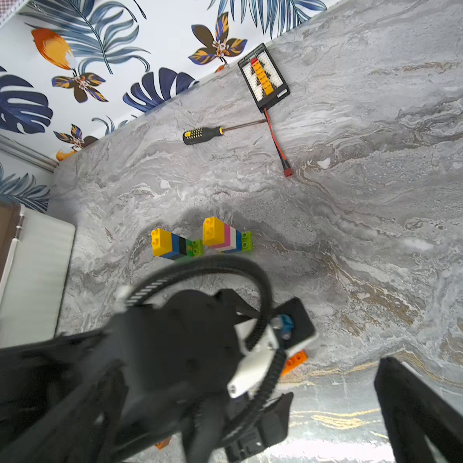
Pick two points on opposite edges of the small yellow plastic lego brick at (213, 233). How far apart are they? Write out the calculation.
Actual size ≈ 3.9 cm
Opposite edges: (213, 245), (214, 217)
Apparent size = √((214 − 213)² + (245 − 217)²) = 28 px
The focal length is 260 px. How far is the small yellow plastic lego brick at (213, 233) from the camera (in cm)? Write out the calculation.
Depth = focal length × actual size ÷ apparent size = 260 × 3.9 ÷ 28 = 36.2 cm
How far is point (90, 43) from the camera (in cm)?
59.0
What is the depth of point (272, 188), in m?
0.470
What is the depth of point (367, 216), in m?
0.384
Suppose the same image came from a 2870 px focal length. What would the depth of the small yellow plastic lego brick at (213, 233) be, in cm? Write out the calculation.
Depth = focal length × actual size ÷ apparent size = 2870 × 3.9 ÷ 28 = 399.8 cm
